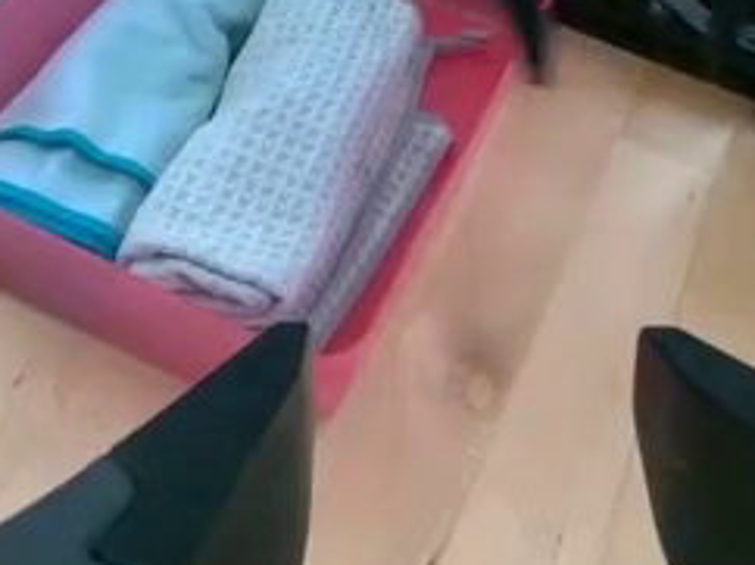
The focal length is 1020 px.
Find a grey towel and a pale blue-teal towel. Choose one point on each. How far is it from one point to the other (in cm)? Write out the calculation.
Grey towel: at (294, 129), depth: about 37.8 cm
Pale blue-teal towel: at (116, 70), depth: about 39.4 cm
Offset in the image plane: about 7.4 cm
Depth offset = 39.4 - 37.8 = 1.6 cm
Total distance = sqrt(offset in the image plane^2 + depth offset^2) = sqrt(7.4^2 + 1.6^2) = 7.6 cm
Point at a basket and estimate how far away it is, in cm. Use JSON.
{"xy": [88, 288], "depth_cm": 33.4}
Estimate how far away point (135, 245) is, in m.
0.34
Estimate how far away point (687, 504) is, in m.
0.09
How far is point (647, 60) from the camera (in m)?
0.49
